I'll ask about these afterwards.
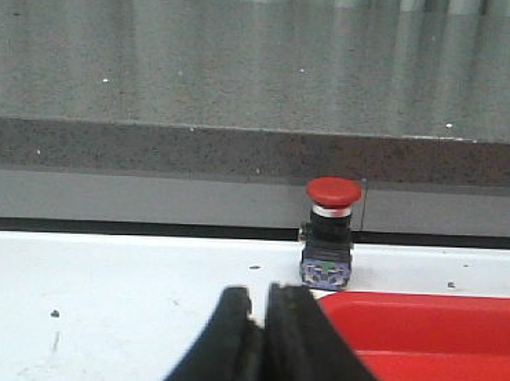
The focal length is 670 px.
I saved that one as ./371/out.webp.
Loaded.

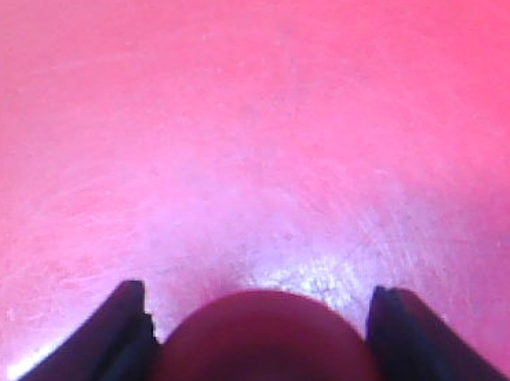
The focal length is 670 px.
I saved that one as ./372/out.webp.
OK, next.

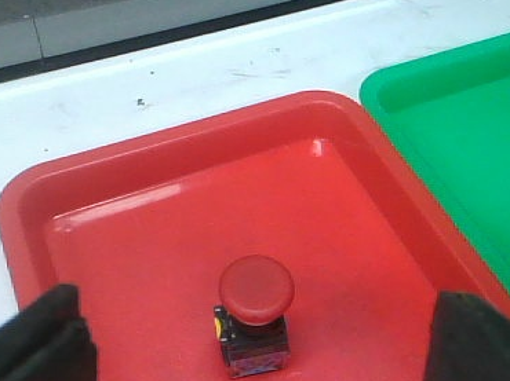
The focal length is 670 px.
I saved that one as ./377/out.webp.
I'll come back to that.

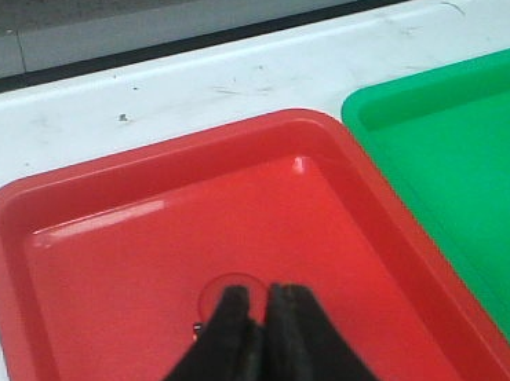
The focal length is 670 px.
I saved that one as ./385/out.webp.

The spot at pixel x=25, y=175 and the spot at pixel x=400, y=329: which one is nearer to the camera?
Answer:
spot at pixel x=400, y=329
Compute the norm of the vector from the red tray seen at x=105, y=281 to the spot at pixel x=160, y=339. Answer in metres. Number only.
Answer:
0.055
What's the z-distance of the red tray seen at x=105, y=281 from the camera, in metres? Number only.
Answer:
0.433
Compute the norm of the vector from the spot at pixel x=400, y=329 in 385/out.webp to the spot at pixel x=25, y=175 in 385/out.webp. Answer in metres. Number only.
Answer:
0.282
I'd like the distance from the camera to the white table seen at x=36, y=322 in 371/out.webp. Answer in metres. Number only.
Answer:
0.436
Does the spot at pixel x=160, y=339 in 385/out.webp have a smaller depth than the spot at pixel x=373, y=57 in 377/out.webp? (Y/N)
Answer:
Y
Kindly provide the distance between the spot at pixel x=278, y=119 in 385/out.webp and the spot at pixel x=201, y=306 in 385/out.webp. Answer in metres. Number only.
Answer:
0.155
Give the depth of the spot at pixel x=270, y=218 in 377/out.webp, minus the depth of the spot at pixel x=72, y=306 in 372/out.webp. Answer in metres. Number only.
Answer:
0.280
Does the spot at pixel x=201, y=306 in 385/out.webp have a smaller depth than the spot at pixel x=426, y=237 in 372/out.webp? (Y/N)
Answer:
N
